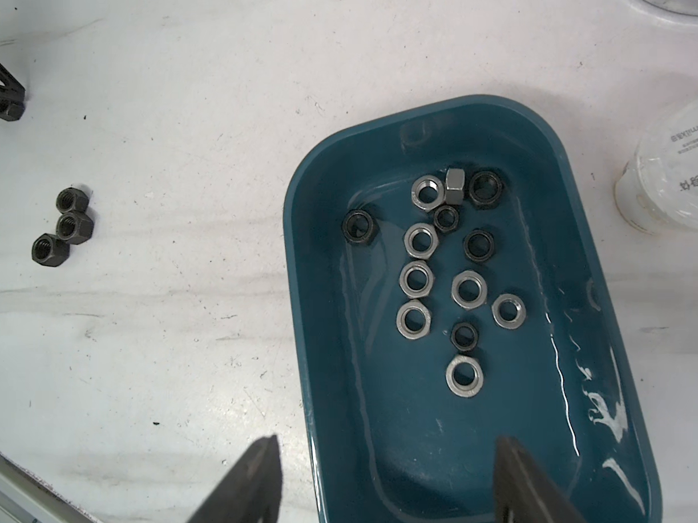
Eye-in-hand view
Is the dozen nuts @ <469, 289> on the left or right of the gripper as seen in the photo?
Right

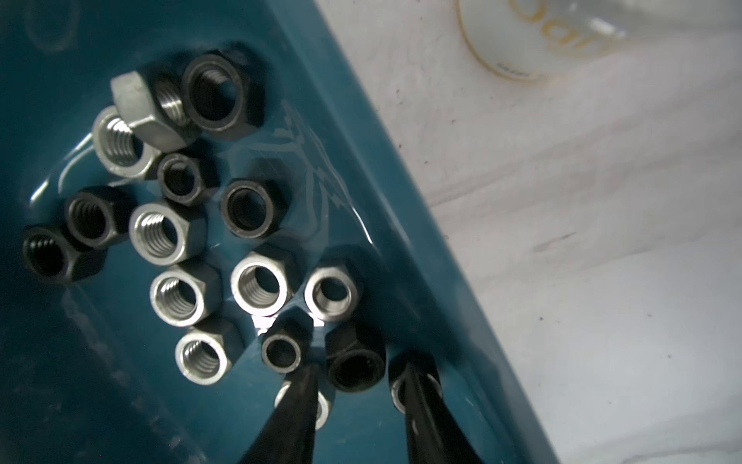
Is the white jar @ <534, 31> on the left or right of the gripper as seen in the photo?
Right

